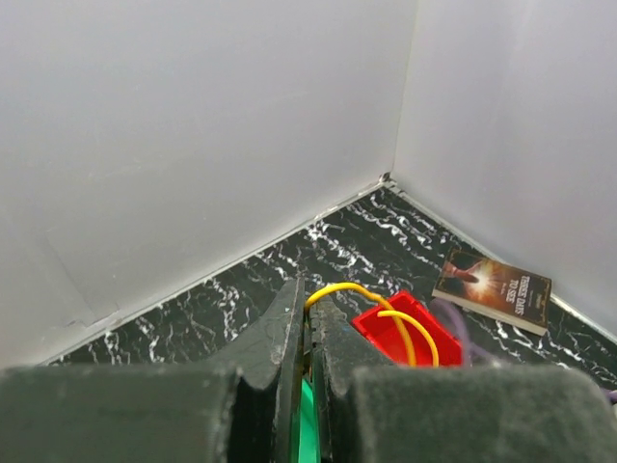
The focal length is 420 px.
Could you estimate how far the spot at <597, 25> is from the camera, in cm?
From the lens, the spot at <597, 25> is about 60.3 cm away.

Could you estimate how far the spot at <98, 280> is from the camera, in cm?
From the lens, the spot at <98, 280> is about 75.3 cm away.

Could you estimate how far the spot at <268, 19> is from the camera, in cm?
From the lens, the spot at <268, 19> is about 68.7 cm away.

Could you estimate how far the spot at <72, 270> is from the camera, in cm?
From the lens, the spot at <72, 270> is about 71.2 cm away.

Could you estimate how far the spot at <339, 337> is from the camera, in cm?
From the lens, the spot at <339, 337> is about 9.1 cm away.

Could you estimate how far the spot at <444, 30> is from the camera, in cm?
From the lens, the spot at <444, 30> is about 81.5 cm away.

